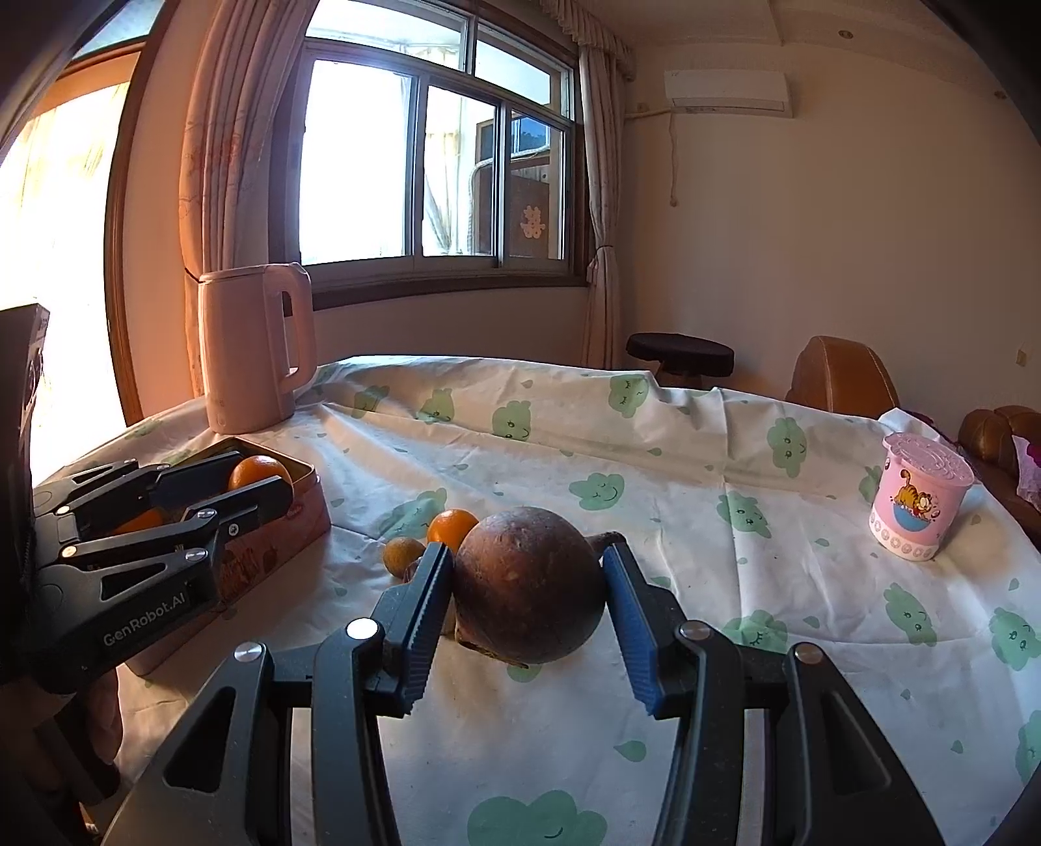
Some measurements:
Looking at the brownish-yellow round fruit @ [529, 589], how wide is it in centimeters? Leave out the unit.
4.2
